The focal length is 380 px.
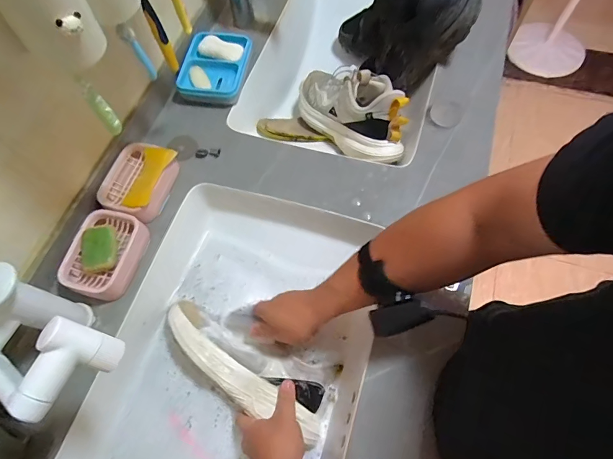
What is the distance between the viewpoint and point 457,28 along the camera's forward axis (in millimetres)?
657

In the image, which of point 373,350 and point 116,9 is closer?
point 116,9

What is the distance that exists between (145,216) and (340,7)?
0.75m

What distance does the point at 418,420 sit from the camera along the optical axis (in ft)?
1.55

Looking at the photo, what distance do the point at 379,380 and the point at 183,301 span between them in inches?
12.93

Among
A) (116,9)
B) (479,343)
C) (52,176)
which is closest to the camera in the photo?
(116,9)

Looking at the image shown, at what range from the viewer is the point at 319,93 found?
744 mm

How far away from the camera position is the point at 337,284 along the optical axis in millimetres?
477

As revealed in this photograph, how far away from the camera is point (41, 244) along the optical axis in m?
0.53

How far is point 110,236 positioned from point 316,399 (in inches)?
15.23

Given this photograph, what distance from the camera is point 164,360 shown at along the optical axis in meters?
0.58

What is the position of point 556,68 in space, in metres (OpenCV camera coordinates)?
(1.235, -0.796, 1.869)

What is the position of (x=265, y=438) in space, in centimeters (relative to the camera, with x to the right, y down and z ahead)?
(-4.9, 25.0, 45.2)

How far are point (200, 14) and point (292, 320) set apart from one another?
0.63 meters

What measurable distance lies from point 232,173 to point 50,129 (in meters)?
0.26

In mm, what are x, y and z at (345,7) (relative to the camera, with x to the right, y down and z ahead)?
(99, -570, 968)

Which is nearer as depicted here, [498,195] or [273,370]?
[498,195]

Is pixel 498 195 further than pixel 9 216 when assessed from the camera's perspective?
No

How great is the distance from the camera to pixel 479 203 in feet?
1.20

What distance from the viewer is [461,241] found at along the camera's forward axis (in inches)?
15.17

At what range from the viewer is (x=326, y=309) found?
0.49 metres

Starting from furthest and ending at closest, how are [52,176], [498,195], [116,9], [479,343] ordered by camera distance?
1. [52,176]
2. [479,343]
3. [116,9]
4. [498,195]

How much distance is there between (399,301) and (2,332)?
445 millimetres
